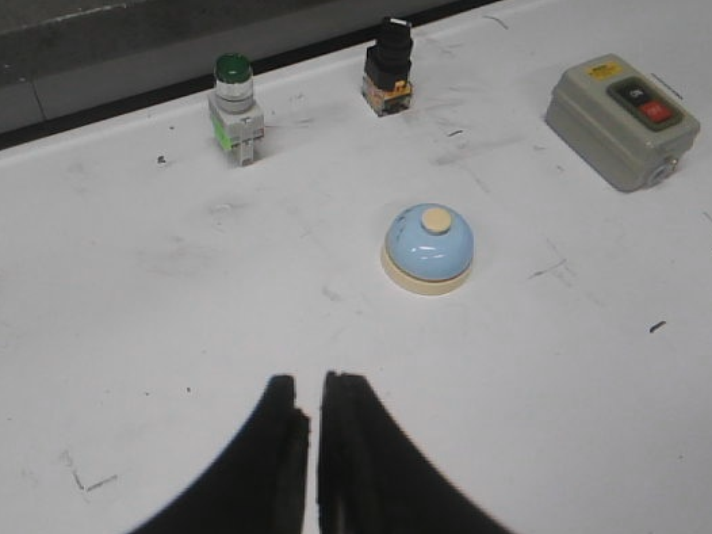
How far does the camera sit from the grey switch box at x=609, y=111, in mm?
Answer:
486 mm or so.
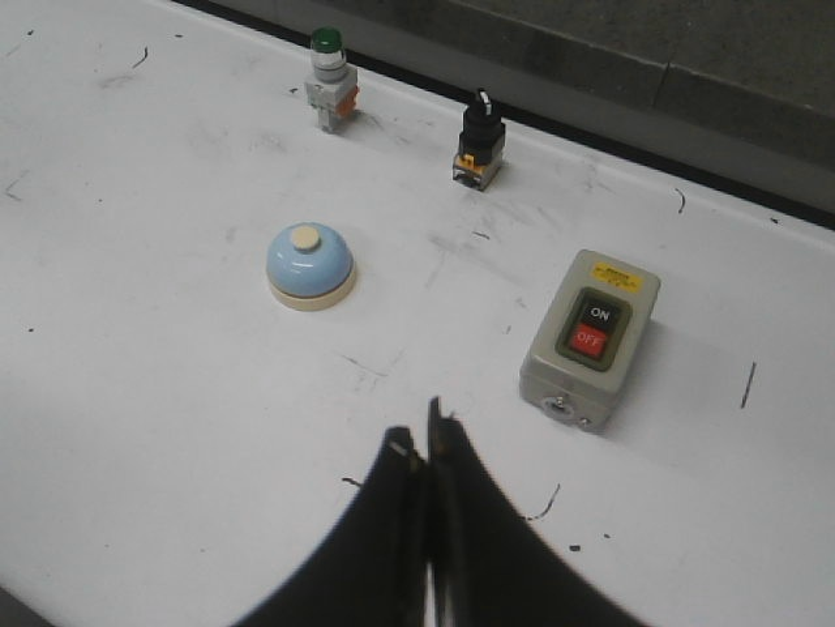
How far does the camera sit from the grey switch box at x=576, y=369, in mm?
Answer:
364 mm or so.
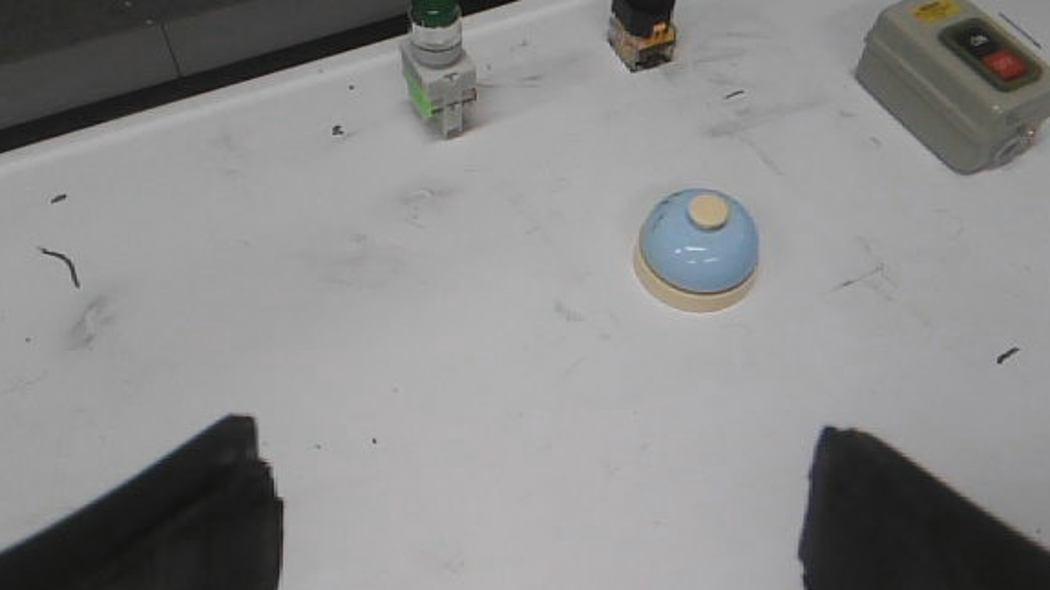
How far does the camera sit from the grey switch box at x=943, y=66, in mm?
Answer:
486 mm or so.
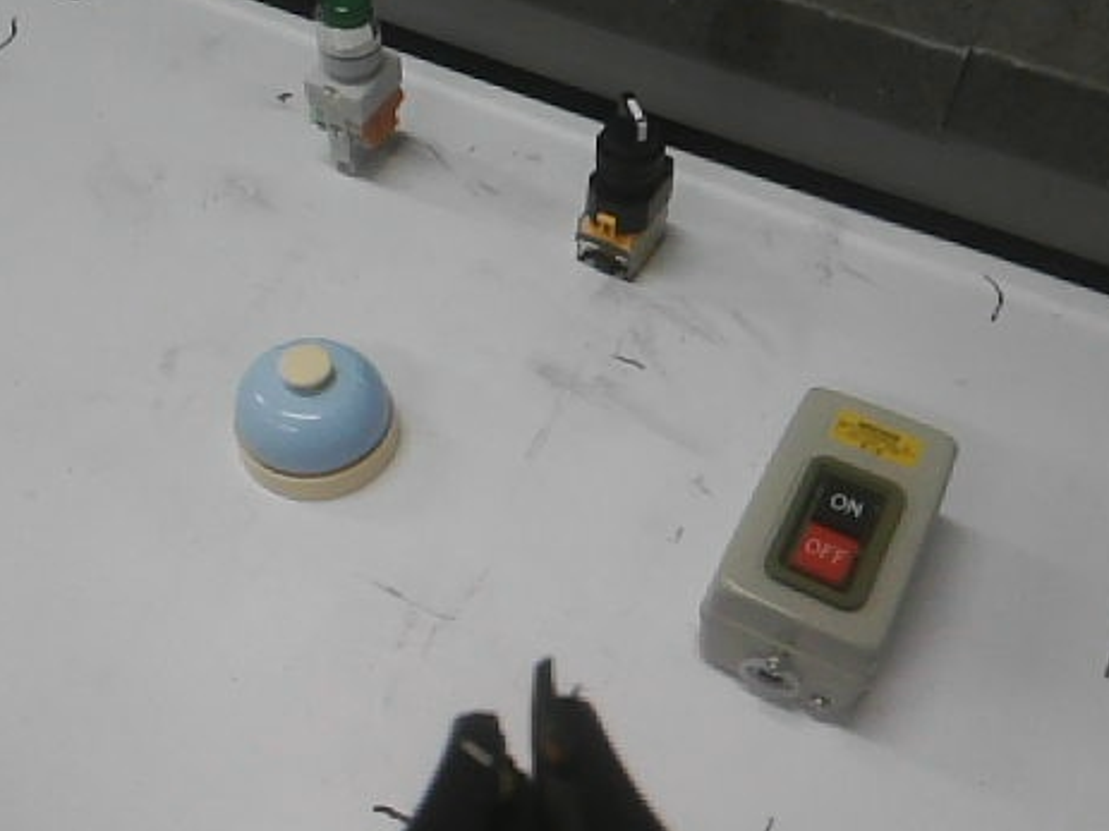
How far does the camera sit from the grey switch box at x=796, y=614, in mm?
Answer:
363 mm or so.
